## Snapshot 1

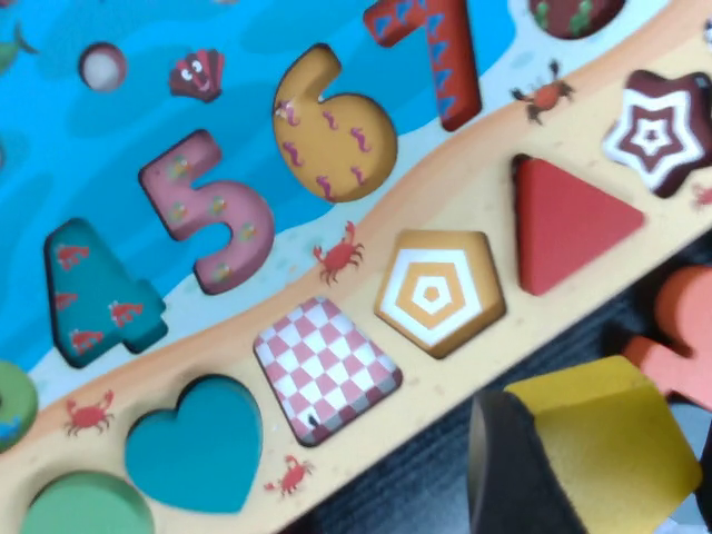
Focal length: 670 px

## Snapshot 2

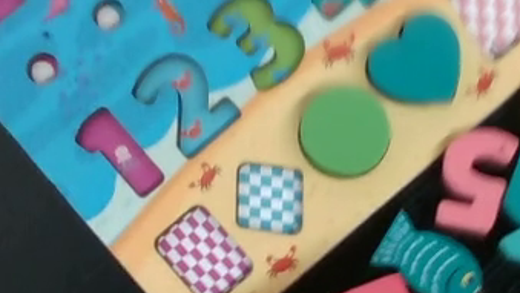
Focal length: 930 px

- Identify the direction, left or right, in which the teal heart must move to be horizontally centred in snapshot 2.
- Left.
